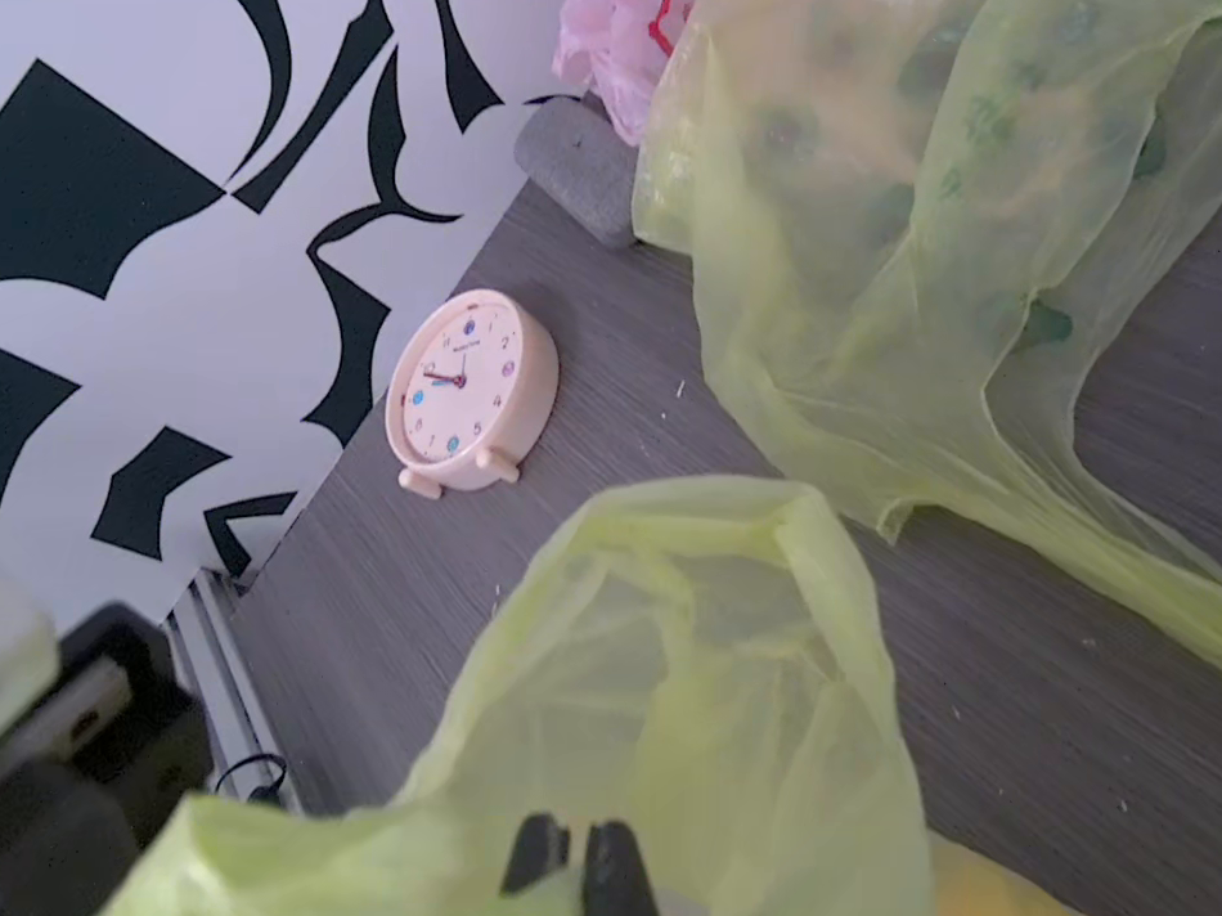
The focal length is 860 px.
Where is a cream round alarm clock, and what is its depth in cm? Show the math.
Pixel: (474, 381)
Edges: (421, 495), (516, 304)
Apparent size = sqrt((516 - 421)^2 + (495 - 304)^2) = 213 px
Actual size ≈ 13.2 cm
Depth = focal length * actual size / apparent size = 860 * 13.2 / 213 = 53.3 cm
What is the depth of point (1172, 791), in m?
0.301
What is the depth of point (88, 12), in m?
0.526
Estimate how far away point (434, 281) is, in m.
0.737
